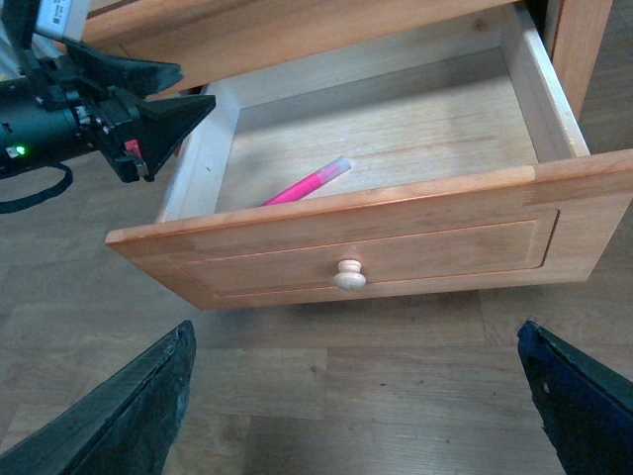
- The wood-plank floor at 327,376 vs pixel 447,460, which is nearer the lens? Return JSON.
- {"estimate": "pixel 447,460"}
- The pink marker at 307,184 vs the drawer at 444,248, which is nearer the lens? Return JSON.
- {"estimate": "drawer"}
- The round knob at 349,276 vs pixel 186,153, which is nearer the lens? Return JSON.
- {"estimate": "round knob at 349,276"}
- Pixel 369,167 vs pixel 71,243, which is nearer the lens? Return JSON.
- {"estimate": "pixel 369,167"}
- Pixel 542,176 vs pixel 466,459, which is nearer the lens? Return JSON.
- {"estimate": "pixel 542,176"}
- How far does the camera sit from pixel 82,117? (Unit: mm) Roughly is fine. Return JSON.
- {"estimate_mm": 277}
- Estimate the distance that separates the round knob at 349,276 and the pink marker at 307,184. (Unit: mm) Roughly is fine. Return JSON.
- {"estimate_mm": 148}
